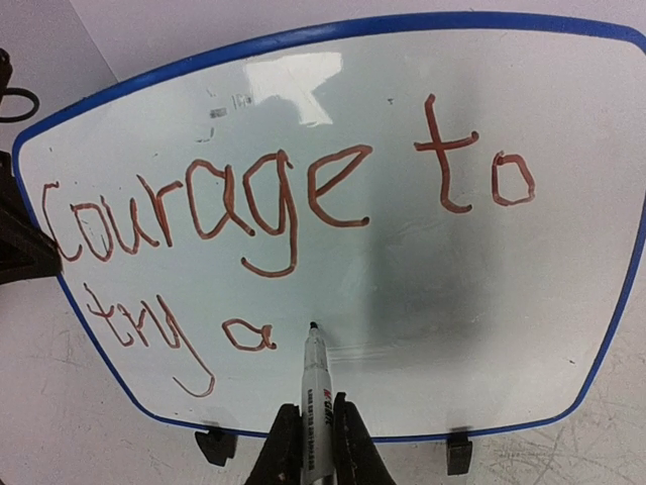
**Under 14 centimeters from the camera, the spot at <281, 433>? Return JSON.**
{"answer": true}

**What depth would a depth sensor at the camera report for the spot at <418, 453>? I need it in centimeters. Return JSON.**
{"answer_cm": 19.4}

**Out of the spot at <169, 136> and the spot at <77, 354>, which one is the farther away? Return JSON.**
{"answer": "spot at <77, 354>"}

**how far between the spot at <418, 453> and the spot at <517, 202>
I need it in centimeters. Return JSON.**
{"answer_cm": 17.4}

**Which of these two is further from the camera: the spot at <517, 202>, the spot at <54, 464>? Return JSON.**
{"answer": "spot at <54, 464>"}

